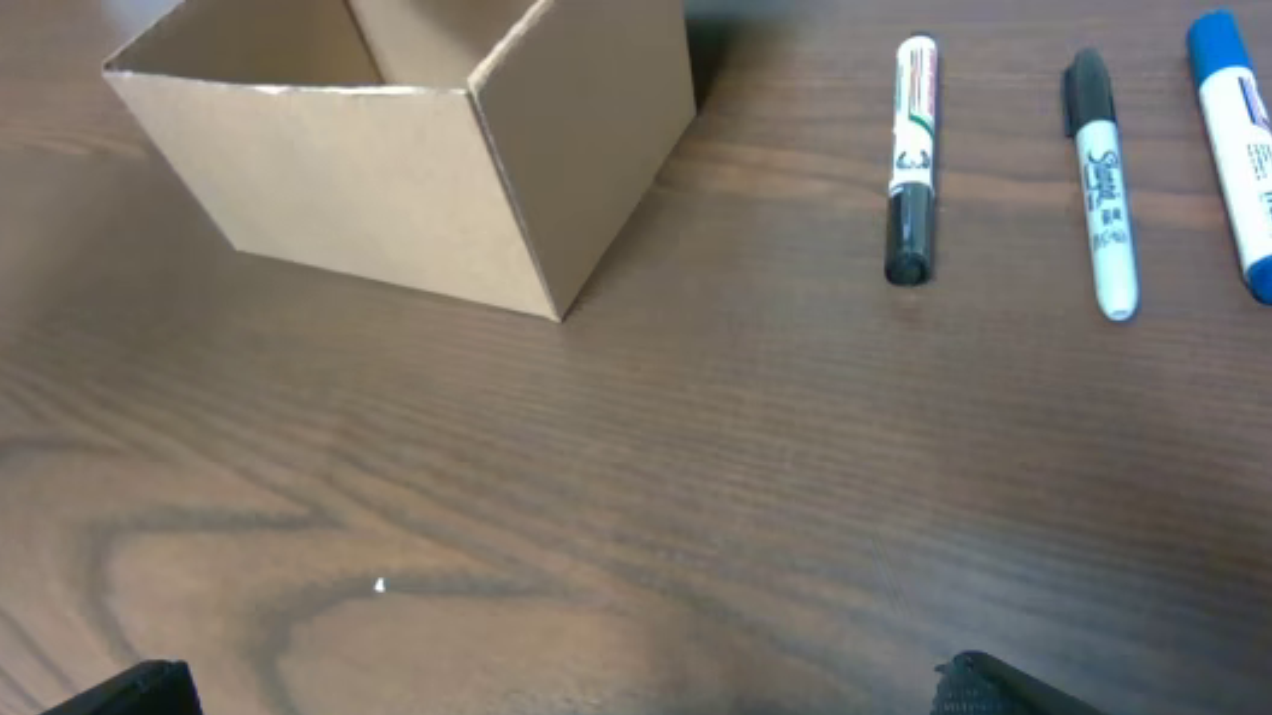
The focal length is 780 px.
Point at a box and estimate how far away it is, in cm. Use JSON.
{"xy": [415, 143], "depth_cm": 24.8}
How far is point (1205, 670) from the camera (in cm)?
17.7
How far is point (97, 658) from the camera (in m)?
0.263
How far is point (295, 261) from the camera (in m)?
0.366
